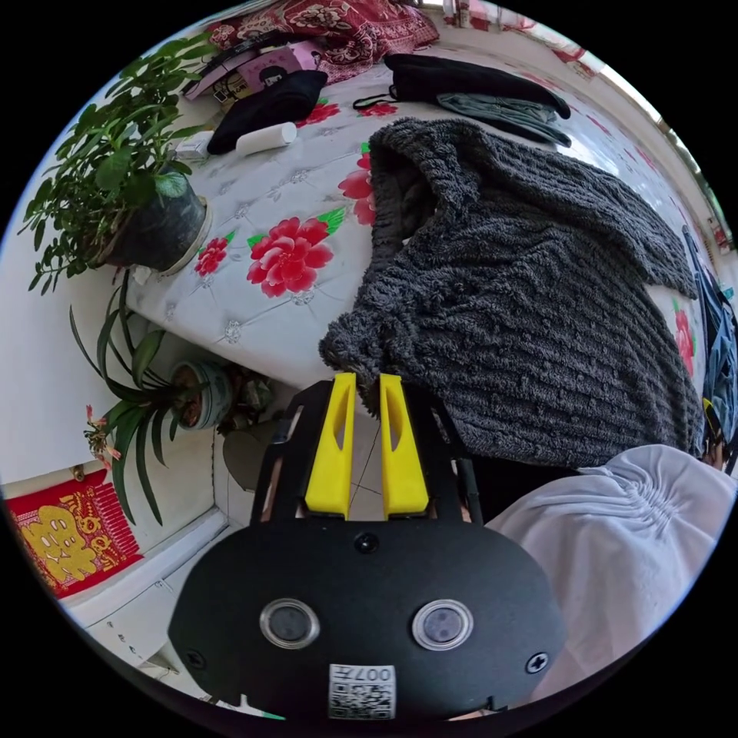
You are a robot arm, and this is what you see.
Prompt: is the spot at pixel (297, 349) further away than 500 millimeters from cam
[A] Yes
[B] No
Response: B

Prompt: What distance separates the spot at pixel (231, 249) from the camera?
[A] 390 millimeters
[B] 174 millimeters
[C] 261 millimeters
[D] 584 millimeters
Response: C

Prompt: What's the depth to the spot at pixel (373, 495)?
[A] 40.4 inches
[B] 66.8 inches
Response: A

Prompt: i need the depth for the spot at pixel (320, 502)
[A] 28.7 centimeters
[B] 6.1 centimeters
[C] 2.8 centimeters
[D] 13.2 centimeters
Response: B

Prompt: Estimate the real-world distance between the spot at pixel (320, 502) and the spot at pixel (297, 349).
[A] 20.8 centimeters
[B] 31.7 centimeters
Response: A

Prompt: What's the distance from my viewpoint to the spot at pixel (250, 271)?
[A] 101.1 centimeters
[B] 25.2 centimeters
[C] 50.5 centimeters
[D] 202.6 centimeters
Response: B

